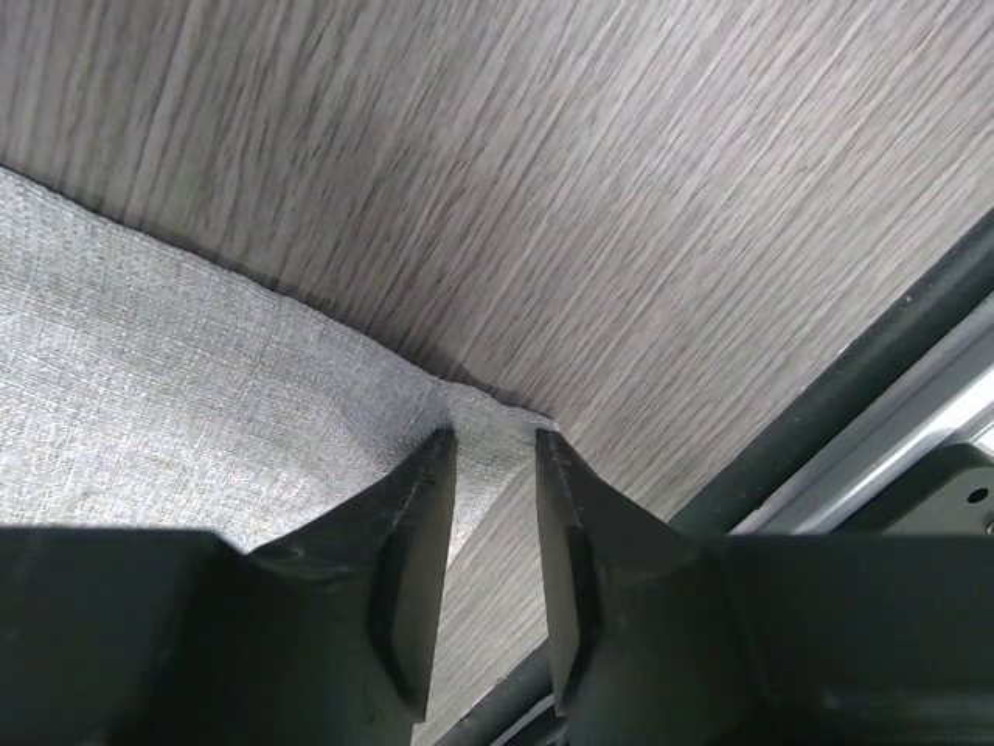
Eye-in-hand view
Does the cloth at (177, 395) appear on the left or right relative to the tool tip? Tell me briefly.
To center on the cloth at (177, 395), the arm must translate left.
